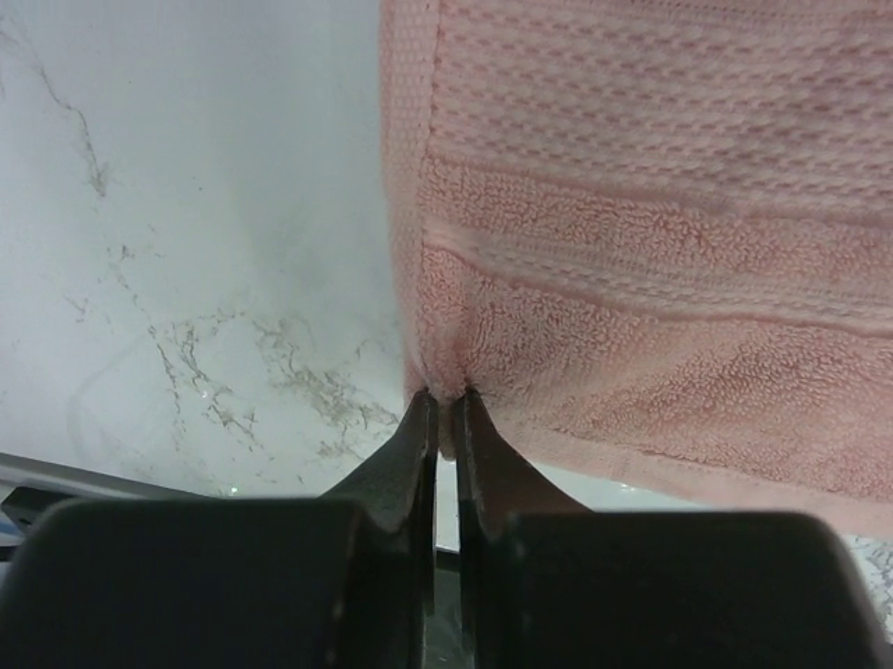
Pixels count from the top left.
[request] Does the towel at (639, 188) lie left or right of the jaws?
[reply] Right.
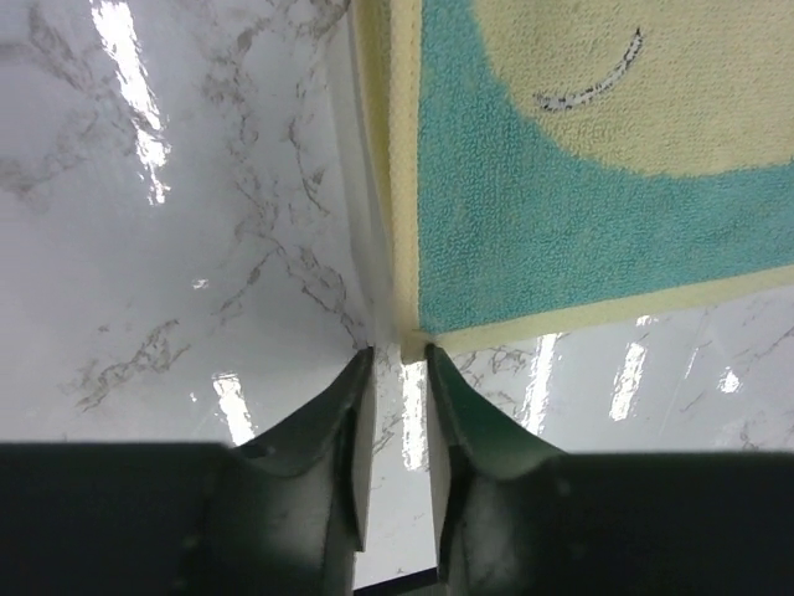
[request] Does the towel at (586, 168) lie left or right of the jaws?
[reply] Right.
